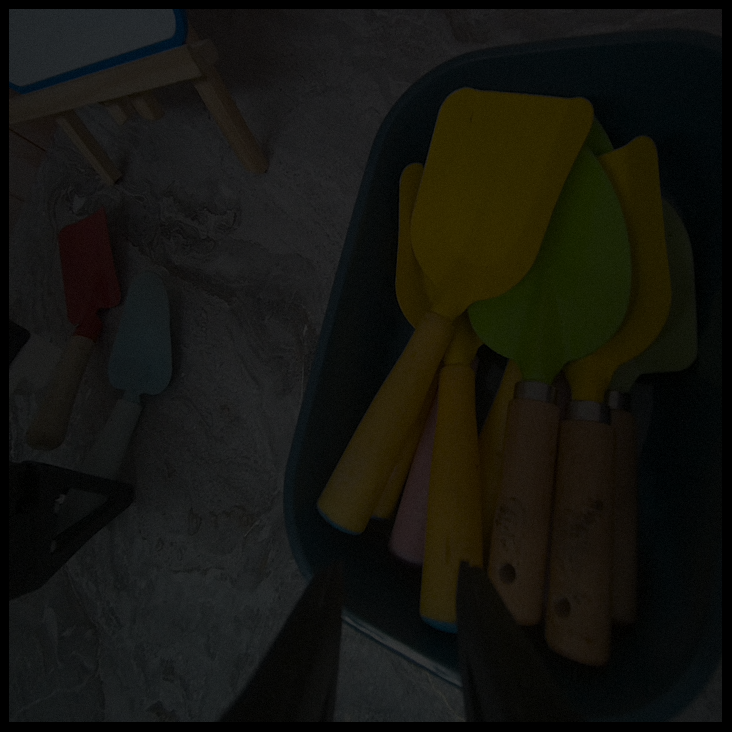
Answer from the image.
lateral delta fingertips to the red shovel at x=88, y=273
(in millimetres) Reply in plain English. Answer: Should be 285 millimetres left.
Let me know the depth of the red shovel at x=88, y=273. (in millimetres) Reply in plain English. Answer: Somewhere near 359 millimetres.
